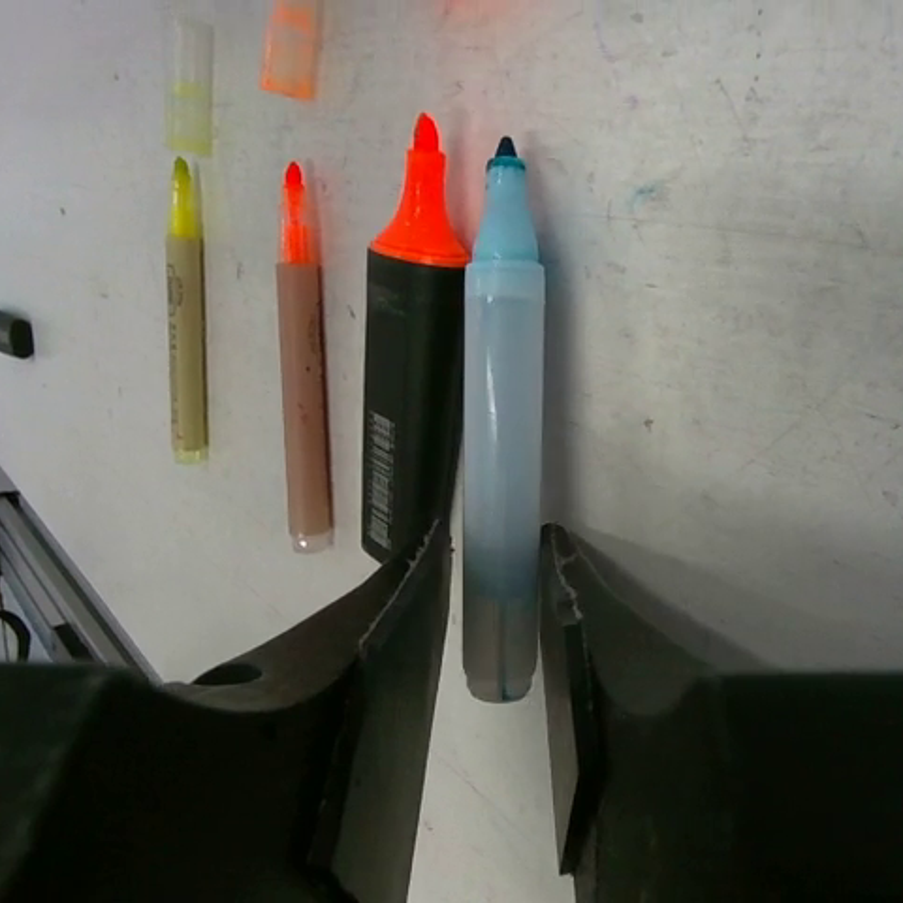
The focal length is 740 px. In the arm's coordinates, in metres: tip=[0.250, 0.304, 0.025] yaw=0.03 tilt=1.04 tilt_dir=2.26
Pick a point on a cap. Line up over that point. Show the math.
Cap: pixel (292, 32)
Where the gripper would land: (494, 544)
Gap right in the picture ≈ -0.074 m
Gap up in the picture ≈ 0.118 m
Picture right, in the arm's axes = (cos(yaw), sin(yaw)) = (cos(0.03), sin(0.03)) = (1.000, 0.030)
Picture up, in the arm's axes = (-sin(yaw), cos(yaw)) = (-0.030, 1.000)
Move = gap right * picture right + gap up * picture up = -0.074 * (1.000, 0.030) + 0.118 * (-0.030, 1.000) = (-0.078, 0.116) m
New position = tip + move = (0.250, 0.304) + (-0.078, 0.116) = (0.172, 0.420) m
Length of the move = sqrt((-0.078)^2 + 0.116^2) = 0.140 m
Lined up before moving (within 0.02 m)? 0.140 >= 0.02, so no
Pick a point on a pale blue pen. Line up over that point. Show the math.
Pale blue pen: pixel (506, 277)
Where the gripper would land: (494, 544)
Gap right in the picture ≈ 0.011 m
Gap up in the picture ≈ 0.051 m
Picture right, in the arm's axes = (cos(yaw), sin(yaw)) = (cos(0.03), sin(0.03)) = (1.000, 0.030)
Picture up, in the arm's axes = (-sin(yaw), cos(yaw)) = (-0.030, 1.000)
Move = gap right * picture right + gap up * picture up = 0.011 * (1.000, 0.030) + 0.051 * (-0.030, 1.000) = (0.009, 0.051) m
New position = tip + move = (0.250, 0.304) + (0.009, 0.051) = (0.259, 0.355) m
Length of the move = sqrt(0.009^2 + 0.051^2) = 0.052 m
Lined up before moving (within 0.02 m)? 0.052 >= 0.02, so no
